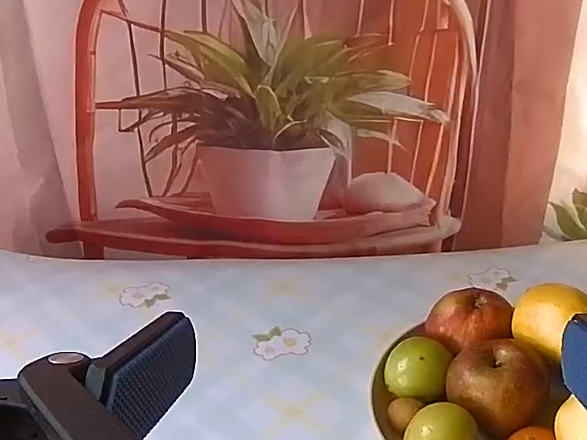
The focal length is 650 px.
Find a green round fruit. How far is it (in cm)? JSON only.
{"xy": [414, 370], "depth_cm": 41.3}
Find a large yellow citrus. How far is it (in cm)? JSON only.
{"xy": [545, 308], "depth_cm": 41.2}
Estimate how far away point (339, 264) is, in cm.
59.7
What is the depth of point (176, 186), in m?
0.67
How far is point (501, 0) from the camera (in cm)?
63.3
